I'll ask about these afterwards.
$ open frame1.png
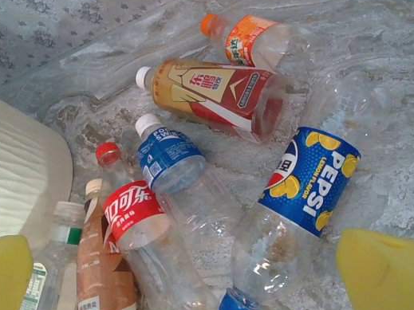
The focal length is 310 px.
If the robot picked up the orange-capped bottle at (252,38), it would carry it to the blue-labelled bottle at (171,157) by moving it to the left in the frame.
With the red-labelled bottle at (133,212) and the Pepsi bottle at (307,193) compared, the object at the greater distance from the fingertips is the red-labelled bottle.
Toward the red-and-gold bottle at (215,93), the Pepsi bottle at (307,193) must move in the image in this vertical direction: up.
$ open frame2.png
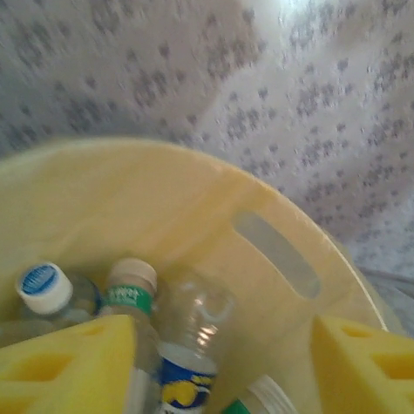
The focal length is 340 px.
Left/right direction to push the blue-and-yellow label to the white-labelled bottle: left.
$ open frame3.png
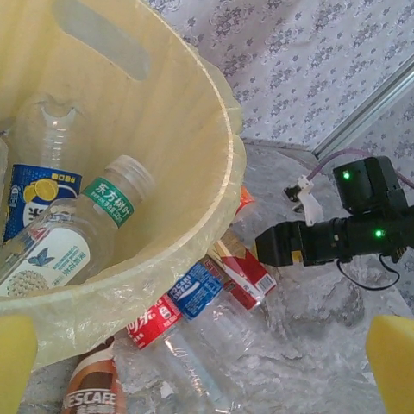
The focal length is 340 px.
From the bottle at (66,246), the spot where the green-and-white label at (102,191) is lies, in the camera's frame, 17 millimeters right, 37 millimeters up and 25 millimeters forward.
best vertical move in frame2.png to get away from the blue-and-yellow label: up
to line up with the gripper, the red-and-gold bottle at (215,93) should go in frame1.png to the left.
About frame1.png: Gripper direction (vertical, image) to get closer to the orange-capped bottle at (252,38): up.
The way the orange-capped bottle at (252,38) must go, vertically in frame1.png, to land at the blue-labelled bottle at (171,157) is down.
